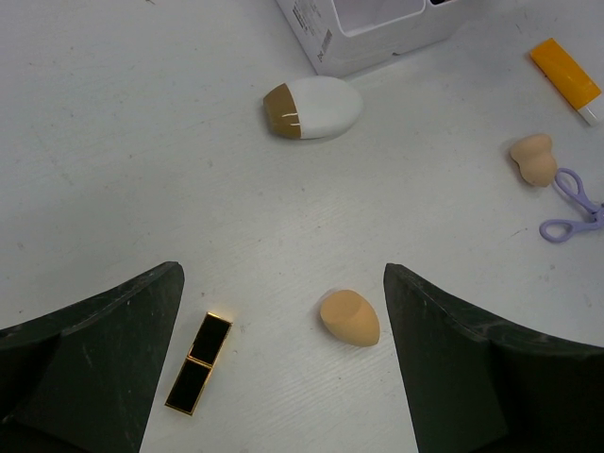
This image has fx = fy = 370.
(1) Please work out how wide the tan egg-shaped sponge at (349, 316) is. In metres, please. Format: JSON
Solution: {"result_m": 0.038}
(2) What's the physical length of the tan egg-shaped sponge at (349, 316), in metres? Format: JSON
Solution: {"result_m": 0.055}
(3) Give the depth of the orange-white tube at (567, 75) relative to the camera. In metres, please. Format: JSON
Solution: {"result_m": 0.431}
